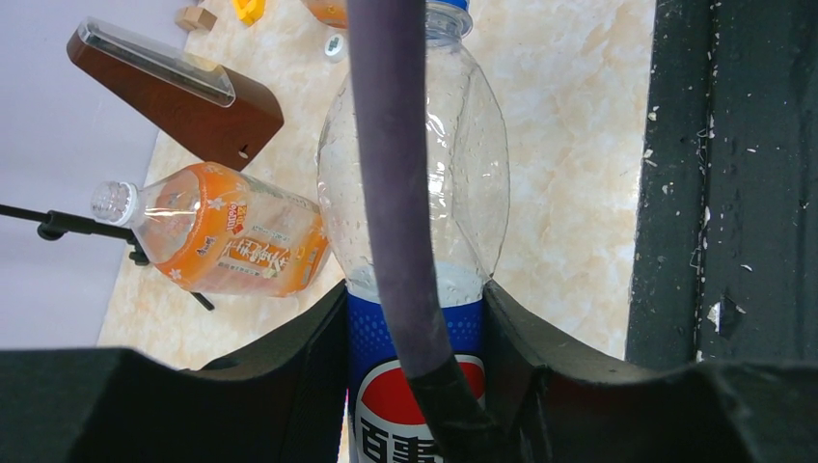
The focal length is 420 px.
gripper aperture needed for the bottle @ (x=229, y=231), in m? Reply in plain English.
0.101m or so.
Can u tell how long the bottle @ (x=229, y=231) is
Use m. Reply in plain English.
Approximately 0.192m.
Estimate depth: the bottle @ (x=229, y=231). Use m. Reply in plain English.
Approximately 0.326m.
